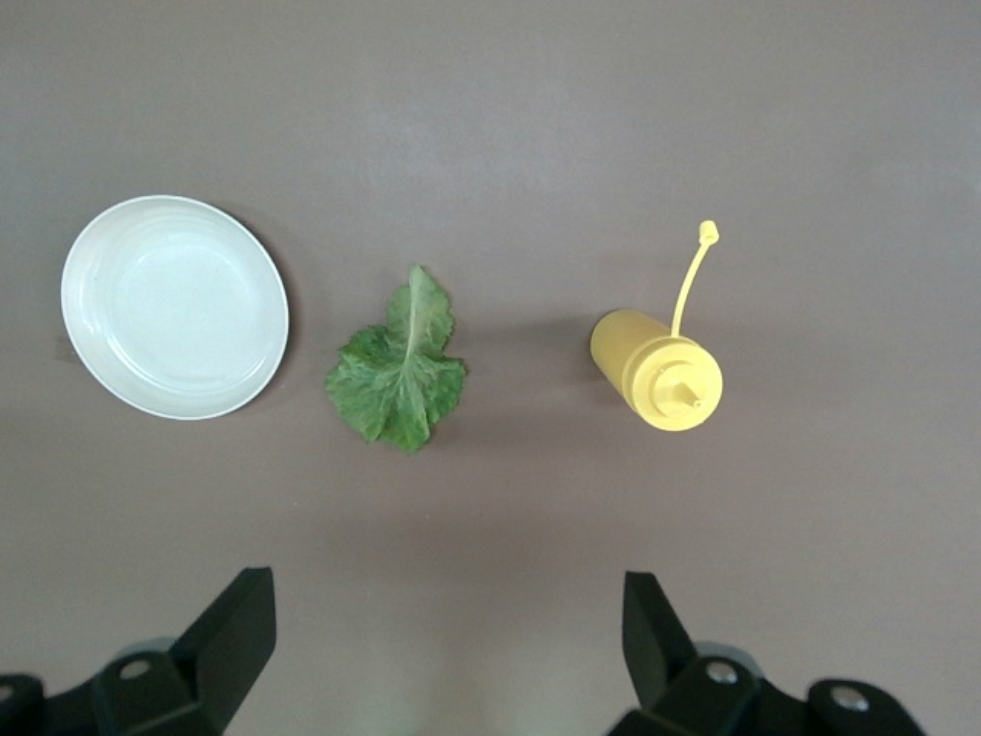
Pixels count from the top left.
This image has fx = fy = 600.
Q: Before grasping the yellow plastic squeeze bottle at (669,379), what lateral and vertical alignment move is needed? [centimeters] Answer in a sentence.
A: It needs 12.7 centimetres to the right and 2.8 centimetres up.
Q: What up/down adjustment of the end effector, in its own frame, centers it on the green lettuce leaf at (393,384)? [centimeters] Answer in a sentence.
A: Offset is 0.2 centimetres up.
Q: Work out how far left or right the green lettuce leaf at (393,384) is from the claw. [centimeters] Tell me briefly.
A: From here, 7.9 centimetres to the left.
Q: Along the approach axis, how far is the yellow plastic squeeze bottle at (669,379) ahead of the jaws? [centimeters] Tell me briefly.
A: 22.7 centimetres forward.
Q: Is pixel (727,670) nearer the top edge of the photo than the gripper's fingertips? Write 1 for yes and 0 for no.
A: 0.
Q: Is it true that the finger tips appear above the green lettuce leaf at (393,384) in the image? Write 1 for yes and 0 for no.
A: 0.
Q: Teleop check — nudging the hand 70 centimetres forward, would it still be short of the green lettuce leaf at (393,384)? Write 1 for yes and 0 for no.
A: 0
